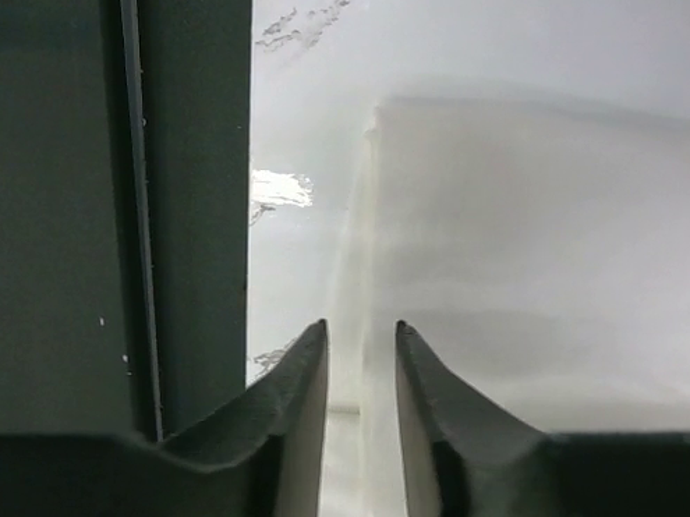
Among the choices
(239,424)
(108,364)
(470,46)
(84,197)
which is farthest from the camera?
(108,364)

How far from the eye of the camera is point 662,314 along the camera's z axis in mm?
168

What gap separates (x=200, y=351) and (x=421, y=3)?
13.0 centimetres

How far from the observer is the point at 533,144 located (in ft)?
0.509

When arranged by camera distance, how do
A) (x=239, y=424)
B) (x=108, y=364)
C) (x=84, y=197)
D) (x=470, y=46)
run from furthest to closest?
(x=108, y=364), (x=84, y=197), (x=470, y=46), (x=239, y=424)

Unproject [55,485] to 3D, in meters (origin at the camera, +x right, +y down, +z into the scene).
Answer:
(-0.017, 0.014, 0.033)

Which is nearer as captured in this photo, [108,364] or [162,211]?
[162,211]

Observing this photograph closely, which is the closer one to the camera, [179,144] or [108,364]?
[179,144]

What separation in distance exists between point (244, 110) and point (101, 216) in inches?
2.23

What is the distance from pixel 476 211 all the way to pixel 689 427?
0.359ft

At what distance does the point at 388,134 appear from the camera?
0.157m

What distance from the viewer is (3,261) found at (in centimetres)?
17.7

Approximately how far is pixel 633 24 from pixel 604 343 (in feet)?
0.316

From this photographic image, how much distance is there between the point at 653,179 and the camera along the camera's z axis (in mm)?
156

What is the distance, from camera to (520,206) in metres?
0.162

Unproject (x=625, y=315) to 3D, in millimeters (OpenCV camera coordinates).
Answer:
(90, 18, 170)

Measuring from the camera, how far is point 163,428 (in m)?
0.203

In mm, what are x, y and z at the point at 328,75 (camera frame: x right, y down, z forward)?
(-5, -51, 153)

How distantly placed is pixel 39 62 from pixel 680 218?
0.191 meters

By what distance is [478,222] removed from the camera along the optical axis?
0.165 m

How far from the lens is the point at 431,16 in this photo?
14.5 centimetres

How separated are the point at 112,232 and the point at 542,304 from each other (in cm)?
13.8

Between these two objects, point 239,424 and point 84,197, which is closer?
point 239,424
